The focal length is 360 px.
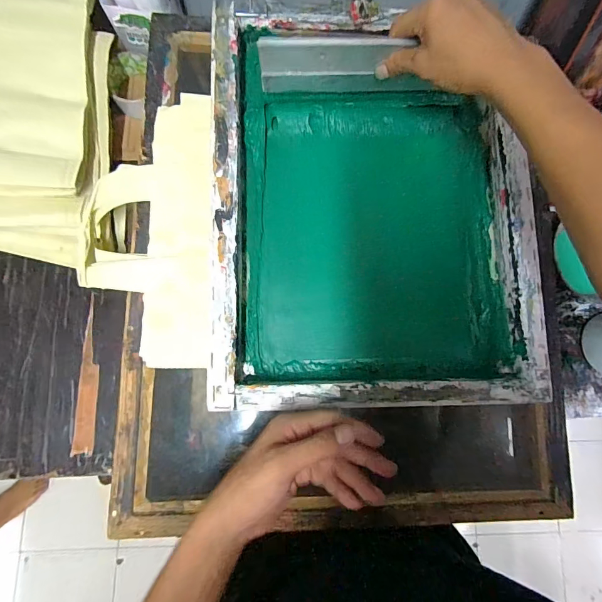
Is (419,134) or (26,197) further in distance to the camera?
(26,197)

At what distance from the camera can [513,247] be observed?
1.244 feet

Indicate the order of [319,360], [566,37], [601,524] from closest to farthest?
1. [319,360]
2. [566,37]
3. [601,524]

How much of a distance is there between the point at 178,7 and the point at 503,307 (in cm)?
62.1

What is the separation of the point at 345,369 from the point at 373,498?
0.122 m

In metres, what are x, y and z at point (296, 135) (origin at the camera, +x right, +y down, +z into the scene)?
(-0.003, -0.197, 0.413)

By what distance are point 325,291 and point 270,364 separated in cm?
10.0

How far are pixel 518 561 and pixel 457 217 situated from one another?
4.576ft

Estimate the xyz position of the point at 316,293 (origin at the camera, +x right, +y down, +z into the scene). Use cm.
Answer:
(2.0, -1.0, 40.9)

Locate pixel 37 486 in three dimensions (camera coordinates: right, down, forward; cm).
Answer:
(-85.2, 60.0, 129.6)

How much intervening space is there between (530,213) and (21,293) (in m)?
0.708

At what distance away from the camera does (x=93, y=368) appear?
1.847 ft

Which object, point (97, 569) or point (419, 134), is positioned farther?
point (97, 569)

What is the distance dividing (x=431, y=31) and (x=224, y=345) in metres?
0.336

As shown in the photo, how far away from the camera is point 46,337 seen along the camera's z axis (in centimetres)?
56.8

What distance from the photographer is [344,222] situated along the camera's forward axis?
419 millimetres

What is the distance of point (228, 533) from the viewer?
299mm

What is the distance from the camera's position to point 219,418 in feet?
1.730

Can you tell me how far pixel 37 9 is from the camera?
505mm

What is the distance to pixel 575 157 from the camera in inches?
9.14

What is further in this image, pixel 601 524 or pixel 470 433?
pixel 601 524

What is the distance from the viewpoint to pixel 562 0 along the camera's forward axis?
0.418 meters

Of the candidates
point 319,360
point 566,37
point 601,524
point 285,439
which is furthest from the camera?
point 601,524
